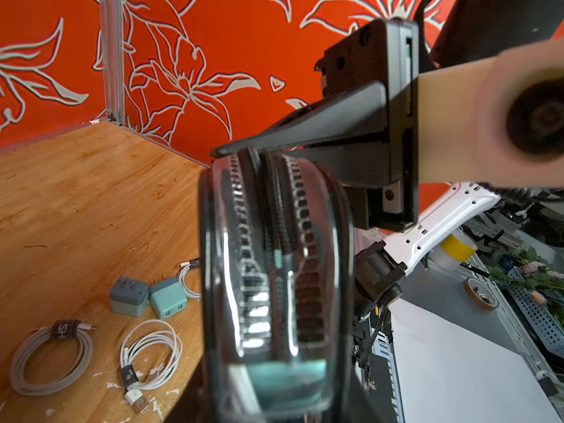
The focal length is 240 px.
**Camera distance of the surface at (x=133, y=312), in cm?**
approx. 33.4 centimeters

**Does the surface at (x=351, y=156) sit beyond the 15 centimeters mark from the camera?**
no

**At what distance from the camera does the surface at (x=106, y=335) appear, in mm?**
approx. 313 millimeters

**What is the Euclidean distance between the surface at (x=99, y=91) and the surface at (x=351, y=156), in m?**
approx. 0.811 meters

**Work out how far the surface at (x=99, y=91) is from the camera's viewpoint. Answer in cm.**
approx. 64.8 centimeters

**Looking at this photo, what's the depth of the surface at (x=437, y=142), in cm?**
approx. 11.8 centimeters

